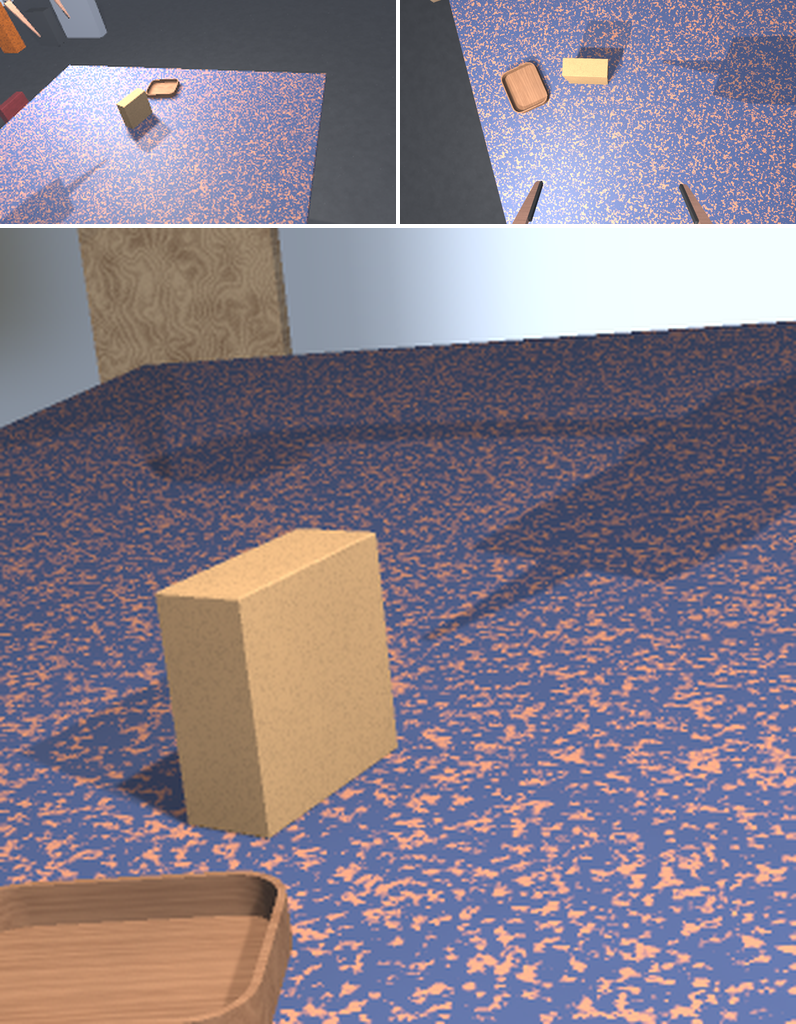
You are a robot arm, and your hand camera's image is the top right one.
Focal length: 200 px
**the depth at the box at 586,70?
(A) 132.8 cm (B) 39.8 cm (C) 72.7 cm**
B

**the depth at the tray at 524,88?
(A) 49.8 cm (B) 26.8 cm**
A

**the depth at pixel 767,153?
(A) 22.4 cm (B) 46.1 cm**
B

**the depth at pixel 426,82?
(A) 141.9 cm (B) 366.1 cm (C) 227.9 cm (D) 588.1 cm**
A

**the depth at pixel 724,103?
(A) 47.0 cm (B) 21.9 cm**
A

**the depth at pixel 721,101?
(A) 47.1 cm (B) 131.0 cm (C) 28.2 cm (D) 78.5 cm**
A

